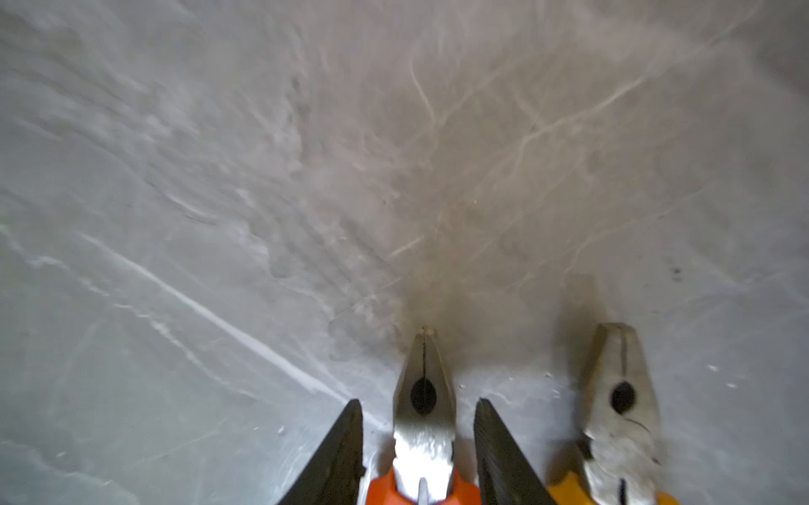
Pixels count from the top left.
Query: Which vertical adjustment, up or down in the camera picture, aims the jaws straight at the orange pliers at (x=423, y=437)?
Result: down
Query: The orange pliers at (x=423, y=437) sideways from the fingers: how far? (in m)
Result: 0.003 to the right
